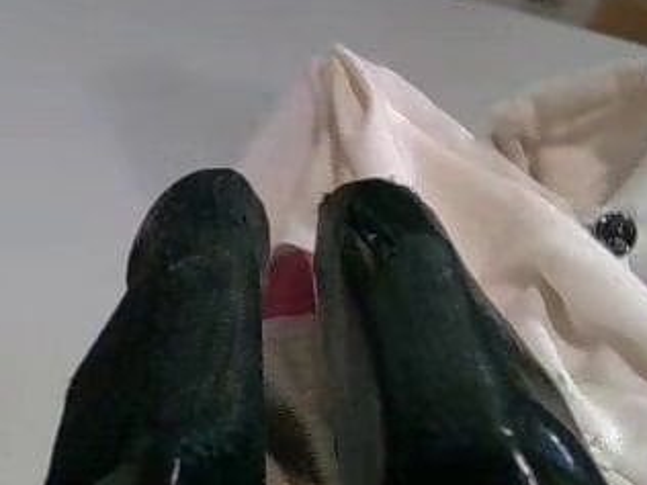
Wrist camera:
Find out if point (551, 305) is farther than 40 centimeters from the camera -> no
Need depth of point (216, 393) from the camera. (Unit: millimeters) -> 63 millimeters
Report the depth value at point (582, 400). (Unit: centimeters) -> 18.0 centimeters
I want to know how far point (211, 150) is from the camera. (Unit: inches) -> 12.2 inches
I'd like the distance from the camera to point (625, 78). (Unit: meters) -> 0.238 meters
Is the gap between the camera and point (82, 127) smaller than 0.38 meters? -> yes
